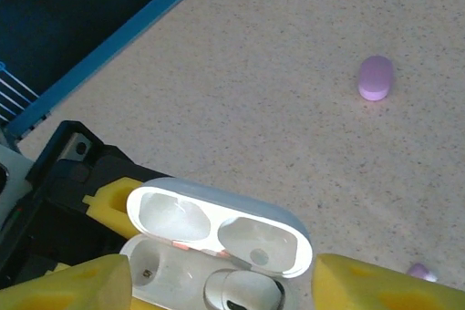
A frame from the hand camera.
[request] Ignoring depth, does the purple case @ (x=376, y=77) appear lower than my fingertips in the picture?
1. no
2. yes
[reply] 1
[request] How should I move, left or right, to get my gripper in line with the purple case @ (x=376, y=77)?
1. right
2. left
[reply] 1
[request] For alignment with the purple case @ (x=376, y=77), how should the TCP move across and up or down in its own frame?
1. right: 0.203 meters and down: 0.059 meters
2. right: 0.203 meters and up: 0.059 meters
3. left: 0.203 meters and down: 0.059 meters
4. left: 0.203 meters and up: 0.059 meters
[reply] 1
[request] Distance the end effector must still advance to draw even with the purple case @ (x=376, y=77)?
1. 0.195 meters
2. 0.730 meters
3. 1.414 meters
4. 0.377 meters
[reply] 4
